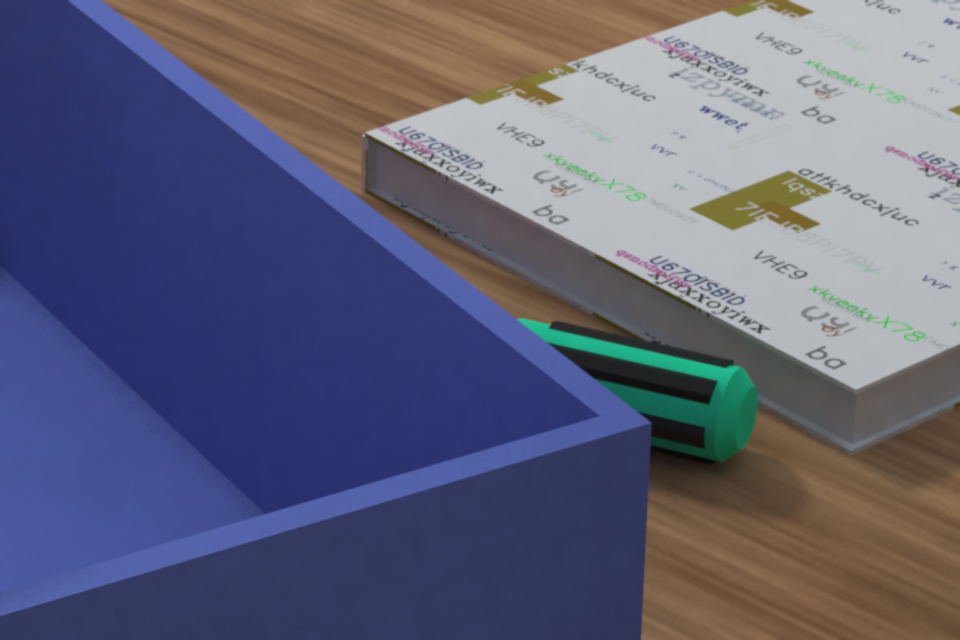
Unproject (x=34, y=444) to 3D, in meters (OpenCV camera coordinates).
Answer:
(-0.083, 0.023, 0.656)

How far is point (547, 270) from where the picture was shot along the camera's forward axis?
0.722 m

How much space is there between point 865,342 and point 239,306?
0.126m

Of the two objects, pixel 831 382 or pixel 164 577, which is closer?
pixel 164 577

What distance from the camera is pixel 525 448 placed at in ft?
1.688

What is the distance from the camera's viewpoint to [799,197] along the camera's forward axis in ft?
2.391

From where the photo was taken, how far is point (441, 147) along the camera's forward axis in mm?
747

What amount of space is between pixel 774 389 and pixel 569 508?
164mm

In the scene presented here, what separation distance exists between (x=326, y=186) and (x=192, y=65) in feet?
0.764

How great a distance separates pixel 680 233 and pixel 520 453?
0.676 feet

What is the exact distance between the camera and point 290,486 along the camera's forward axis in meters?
0.623

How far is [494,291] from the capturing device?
720mm

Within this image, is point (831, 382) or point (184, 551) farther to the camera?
point (831, 382)

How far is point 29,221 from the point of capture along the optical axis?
0.700m

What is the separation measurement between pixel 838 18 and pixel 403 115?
0.340 ft

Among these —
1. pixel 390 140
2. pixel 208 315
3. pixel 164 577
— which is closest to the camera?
pixel 164 577

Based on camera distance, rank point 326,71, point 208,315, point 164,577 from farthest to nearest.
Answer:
1. point 326,71
2. point 208,315
3. point 164,577

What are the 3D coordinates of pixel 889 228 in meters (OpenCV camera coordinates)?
(0.083, -0.019, 0.717)

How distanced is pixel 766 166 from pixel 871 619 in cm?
15.3

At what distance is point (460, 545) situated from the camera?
0.512 meters

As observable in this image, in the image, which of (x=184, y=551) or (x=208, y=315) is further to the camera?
(x=208, y=315)

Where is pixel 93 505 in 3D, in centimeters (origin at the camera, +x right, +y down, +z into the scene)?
(-7.0, 3.3, 63.7)

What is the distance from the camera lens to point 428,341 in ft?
1.854
